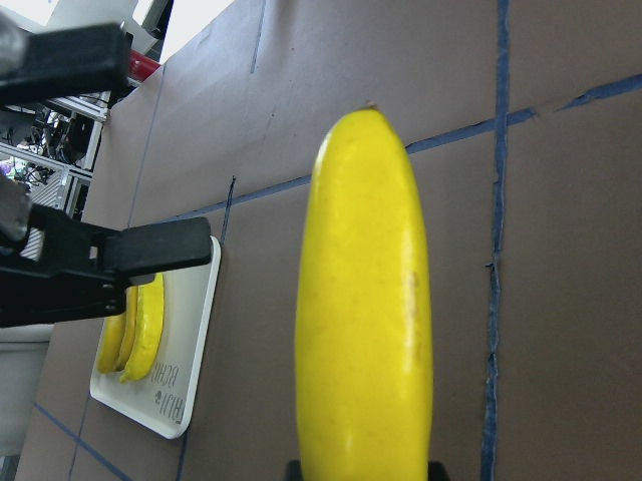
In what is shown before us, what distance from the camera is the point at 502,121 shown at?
35.4cm

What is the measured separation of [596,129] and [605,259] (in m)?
0.09

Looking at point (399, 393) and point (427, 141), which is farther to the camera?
point (427, 141)

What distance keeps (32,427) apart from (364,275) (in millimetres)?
1275

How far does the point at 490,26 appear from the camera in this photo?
1.263 feet

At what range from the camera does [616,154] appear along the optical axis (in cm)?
28.7

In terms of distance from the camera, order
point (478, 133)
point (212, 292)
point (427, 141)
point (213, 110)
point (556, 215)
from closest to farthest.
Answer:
point (556, 215) < point (478, 133) < point (427, 141) < point (212, 292) < point (213, 110)

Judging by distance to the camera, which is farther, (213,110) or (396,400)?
(213,110)

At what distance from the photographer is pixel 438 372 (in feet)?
1.11

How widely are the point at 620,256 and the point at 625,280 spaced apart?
15mm

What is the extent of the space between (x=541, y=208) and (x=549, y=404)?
0.412 feet

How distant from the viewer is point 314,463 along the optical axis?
4.68 inches

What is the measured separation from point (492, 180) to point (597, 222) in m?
0.08

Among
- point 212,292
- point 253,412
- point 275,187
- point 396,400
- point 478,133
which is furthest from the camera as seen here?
point 212,292

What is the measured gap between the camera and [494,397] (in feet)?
1.00

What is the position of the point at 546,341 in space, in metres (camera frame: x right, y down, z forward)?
(0.140, 0.064, 0.290)

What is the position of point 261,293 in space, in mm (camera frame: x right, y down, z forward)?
(-70, 62, 534)

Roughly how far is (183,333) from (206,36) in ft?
1.89

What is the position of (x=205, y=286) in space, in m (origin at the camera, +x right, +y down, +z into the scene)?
(-0.160, 0.065, 0.636)

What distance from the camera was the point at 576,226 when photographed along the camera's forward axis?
294mm

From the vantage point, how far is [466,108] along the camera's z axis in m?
0.38

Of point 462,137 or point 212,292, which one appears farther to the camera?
point 212,292

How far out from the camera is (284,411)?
1.487 ft
